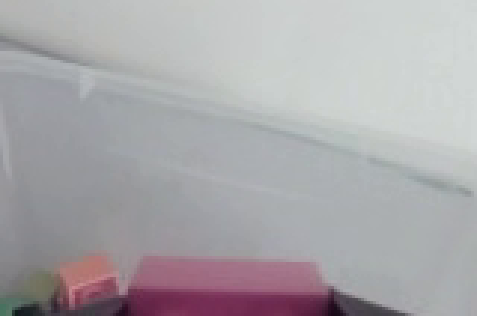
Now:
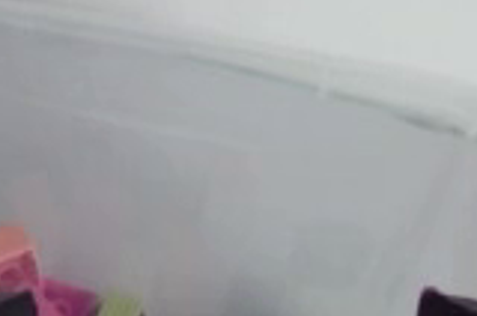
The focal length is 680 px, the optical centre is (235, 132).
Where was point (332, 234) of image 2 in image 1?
[365, 272]
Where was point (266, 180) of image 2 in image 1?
[314, 225]
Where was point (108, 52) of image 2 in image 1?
[193, 118]
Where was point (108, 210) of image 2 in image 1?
[182, 246]
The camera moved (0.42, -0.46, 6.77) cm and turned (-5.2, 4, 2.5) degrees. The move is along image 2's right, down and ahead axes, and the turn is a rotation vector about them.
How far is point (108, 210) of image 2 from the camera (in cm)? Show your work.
Match in image 1: (182, 246)
Lens distortion: small
Without the rotation = (182, 246) rotated by (5.2, -4, -2.5) degrees = (138, 187)
Parallax in x = 138 - 108 = 30 px
Pixels from centre = 138 - 235 = -97 px
Depth = (focal length · move right - pixels from centre · move ahead) / parallax = (680 · 0.42 - (-97) · 6.77) / 30 = (285.6 - (-656.69)) / 30 = 942.29 / 30 = 31.4 cm
